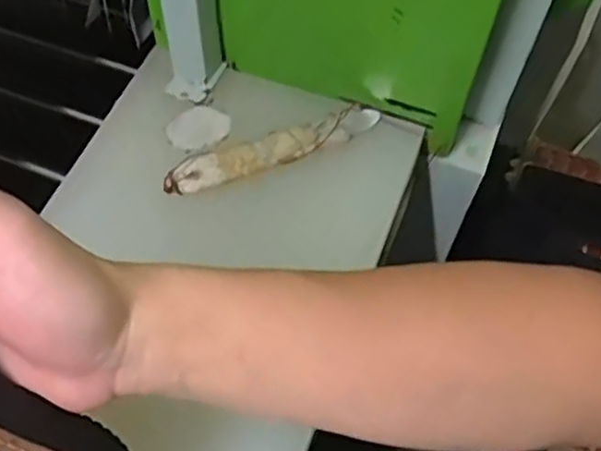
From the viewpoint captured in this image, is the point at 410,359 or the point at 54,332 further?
the point at 410,359

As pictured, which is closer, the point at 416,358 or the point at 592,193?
the point at 416,358

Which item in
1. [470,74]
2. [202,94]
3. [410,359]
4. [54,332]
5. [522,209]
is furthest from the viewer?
[522,209]

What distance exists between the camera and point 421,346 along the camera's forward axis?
0.306 meters

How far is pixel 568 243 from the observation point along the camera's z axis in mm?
738

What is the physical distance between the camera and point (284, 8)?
0.513 m

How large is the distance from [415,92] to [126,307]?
1.092ft

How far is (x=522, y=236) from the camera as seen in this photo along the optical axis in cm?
75.0

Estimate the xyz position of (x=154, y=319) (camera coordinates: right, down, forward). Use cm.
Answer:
(-5.7, 3.7, 27.2)

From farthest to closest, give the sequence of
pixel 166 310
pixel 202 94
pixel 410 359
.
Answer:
pixel 202 94, pixel 410 359, pixel 166 310

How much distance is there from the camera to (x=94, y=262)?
0.842 feet

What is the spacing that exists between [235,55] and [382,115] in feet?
0.424

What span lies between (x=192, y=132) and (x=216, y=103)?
34mm

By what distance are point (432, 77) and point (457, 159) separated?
90 mm

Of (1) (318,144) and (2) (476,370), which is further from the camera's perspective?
(1) (318,144)

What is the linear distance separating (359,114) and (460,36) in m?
0.100

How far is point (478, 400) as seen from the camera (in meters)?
0.324

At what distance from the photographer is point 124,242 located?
548 millimetres

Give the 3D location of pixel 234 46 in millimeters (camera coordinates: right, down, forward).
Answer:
(-53, -144, 562)

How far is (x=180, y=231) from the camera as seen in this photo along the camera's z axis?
55.6 cm

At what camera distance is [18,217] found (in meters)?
0.233

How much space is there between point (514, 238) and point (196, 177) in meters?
0.390

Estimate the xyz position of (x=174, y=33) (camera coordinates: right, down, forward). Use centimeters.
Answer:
(-9.5, -14.5, 52.6)
